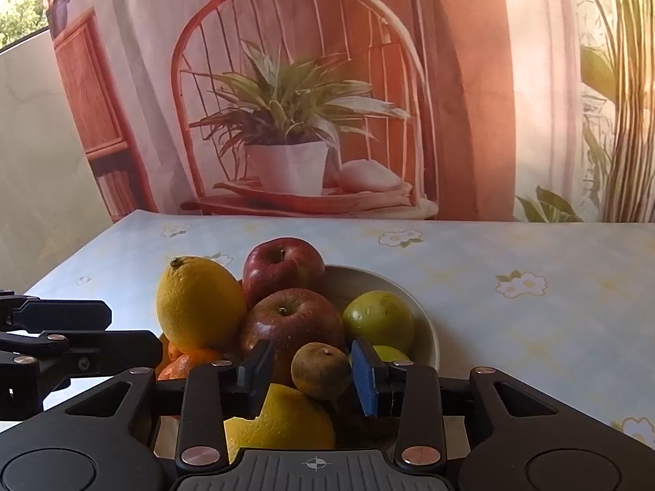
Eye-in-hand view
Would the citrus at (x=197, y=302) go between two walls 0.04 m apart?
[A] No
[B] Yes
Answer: [A] No
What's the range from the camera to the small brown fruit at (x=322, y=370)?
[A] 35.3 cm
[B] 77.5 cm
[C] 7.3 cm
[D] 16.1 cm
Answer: [D] 16.1 cm
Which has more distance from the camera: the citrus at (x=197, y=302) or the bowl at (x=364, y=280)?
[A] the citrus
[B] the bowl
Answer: [B] the bowl
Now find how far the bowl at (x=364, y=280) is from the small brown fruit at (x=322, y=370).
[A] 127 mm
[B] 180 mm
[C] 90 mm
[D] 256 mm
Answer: [A] 127 mm
